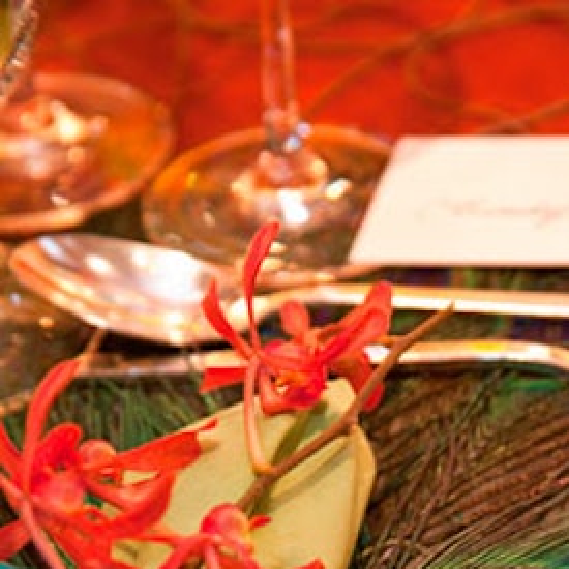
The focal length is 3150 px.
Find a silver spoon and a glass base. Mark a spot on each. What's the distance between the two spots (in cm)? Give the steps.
Silver spoon: pixel (185, 276), depth ≈ 72.7 cm
Glass base: pixel (249, 199), depth ≈ 78.5 cm
Offset in the image plane ≈ 2.7 cm
Depth offset = 78.5 - 72.7 = 5.8 cm
Straight-line distance = sqrt(offset in the image plane^2 + depth offset^2) = sqrt(2.7^2 + 5.8^2) = 6.4 cm
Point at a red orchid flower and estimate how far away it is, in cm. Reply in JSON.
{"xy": [296, 350], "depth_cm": 62.2}
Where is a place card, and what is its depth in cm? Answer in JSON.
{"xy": [553, 201], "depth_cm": 75.7}
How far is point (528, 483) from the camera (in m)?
0.652
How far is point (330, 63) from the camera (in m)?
0.850
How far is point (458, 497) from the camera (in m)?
0.650
